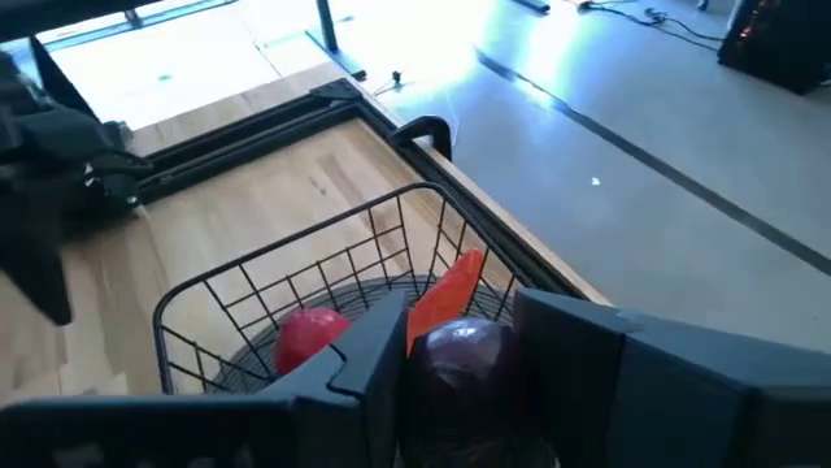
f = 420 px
* **lens-to-dark purple eggplant at pixel (462, 358) distance:** 3.4 inches
* **the dark purple eggplant at pixel (462, 358) lateral offset from the jaws:** left: 0.1 inches
